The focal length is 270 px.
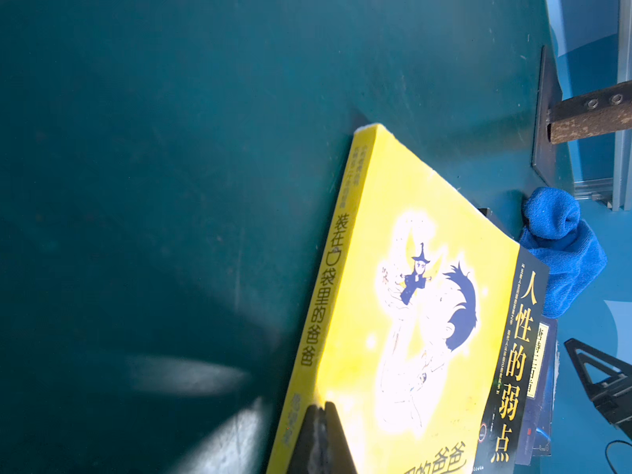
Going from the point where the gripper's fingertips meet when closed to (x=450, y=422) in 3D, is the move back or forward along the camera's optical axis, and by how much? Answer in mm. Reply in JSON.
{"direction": "forward", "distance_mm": 56}

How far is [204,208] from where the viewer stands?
0.264 ft

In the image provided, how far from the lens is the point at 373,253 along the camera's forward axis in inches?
4.17

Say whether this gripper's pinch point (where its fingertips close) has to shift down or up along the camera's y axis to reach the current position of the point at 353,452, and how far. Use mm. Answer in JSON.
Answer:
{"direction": "down", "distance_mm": 26}

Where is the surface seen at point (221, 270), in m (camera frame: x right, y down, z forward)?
(-0.030, 0.010, 0.084)

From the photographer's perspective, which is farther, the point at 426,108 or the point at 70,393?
the point at 426,108

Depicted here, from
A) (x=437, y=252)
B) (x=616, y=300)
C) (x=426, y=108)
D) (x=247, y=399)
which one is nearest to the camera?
(x=247, y=399)

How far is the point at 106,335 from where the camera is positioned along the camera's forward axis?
0.07m

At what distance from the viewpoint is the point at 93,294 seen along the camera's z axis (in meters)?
0.07

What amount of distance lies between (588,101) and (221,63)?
45.1cm

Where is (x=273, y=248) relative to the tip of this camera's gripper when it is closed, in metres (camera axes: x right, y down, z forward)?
(-0.018, -0.049, 0.002)

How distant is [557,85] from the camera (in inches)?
14.80

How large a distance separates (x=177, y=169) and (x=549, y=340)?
0.42 metres

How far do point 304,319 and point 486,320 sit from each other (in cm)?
13.7

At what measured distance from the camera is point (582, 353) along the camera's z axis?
364 millimetres

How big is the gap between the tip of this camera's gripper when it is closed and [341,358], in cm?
1.3

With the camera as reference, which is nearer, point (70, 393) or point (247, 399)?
point (70, 393)

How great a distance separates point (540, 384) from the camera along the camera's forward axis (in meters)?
0.29

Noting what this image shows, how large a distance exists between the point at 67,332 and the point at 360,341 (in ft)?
0.28

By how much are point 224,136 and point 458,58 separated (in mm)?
179

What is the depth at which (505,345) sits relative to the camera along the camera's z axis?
204 mm

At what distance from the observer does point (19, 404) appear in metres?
0.06

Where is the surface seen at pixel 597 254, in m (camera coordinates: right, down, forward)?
(0.330, 0.019, 0.300)

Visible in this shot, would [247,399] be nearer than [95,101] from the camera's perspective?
No

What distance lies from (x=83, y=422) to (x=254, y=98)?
95 mm

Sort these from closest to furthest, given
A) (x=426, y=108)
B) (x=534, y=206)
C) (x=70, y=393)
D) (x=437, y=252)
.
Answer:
(x=70, y=393) < (x=437, y=252) < (x=426, y=108) < (x=534, y=206)

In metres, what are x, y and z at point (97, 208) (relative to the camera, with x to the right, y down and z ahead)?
(-0.052, -0.006, 0.065)
